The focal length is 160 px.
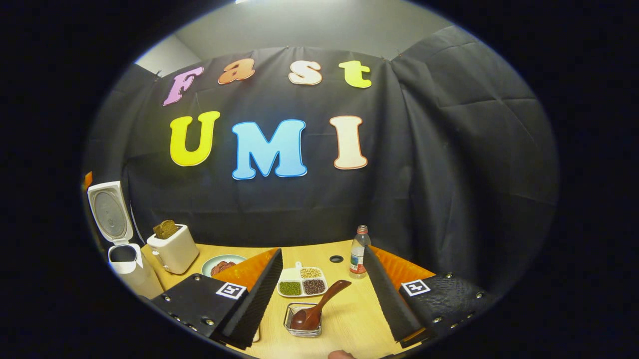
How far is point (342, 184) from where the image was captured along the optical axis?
72.1cm

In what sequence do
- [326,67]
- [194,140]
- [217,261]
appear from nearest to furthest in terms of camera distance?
1. [217,261]
2. [194,140]
3. [326,67]

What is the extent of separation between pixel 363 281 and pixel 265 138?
28.87 inches

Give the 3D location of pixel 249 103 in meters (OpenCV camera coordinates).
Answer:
(-0.349, -0.442, 0.644)

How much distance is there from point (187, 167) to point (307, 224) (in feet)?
2.186

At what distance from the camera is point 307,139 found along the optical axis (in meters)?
0.698

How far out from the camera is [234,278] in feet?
0.249

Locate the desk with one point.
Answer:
[349, 319]

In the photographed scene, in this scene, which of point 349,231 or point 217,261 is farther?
point 349,231

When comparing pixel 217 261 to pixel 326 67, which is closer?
pixel 217 261

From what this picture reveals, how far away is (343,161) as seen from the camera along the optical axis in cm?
72.3

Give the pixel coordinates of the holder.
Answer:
(304,332)

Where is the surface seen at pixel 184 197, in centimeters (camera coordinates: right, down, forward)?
(-67.6, 8.6, 58.0)

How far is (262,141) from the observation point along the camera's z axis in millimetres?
657

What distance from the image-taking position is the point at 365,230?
400 millimetres

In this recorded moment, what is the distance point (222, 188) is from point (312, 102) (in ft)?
2.064

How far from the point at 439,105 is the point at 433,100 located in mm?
56

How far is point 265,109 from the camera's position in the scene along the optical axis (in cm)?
66.1

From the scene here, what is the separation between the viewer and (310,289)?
360mm
